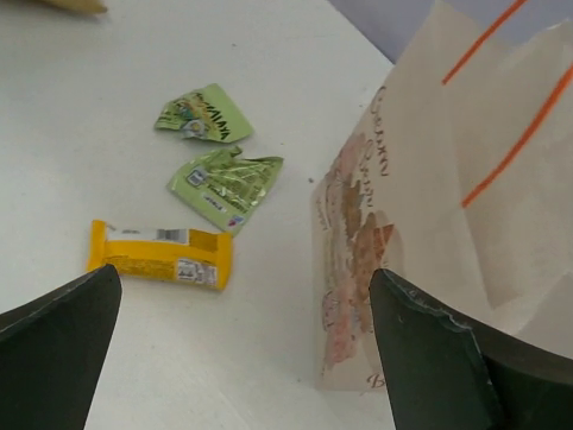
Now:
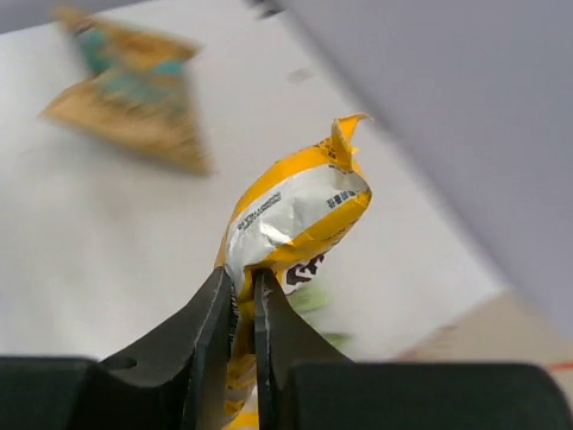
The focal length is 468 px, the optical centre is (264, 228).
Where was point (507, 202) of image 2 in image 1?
[429, 8]
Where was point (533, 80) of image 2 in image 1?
out of view
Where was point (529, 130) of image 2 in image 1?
out of view
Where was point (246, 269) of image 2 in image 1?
moved
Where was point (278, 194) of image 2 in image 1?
moved
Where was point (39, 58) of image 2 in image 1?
out of view
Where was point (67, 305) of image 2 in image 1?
out of view
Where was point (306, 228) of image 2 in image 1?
moved
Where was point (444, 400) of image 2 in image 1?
on the gripper
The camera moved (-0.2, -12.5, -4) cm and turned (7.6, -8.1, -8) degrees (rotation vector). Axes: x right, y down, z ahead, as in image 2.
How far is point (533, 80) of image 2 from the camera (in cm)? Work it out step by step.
Match in image 1: out of view, so can't triangulate
Depth by eye ≈ 50.1 cm
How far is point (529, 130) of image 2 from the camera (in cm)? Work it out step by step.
Match in image 1: out of view, so can't triangulate
Depth by eye ≈ 52.8 cm
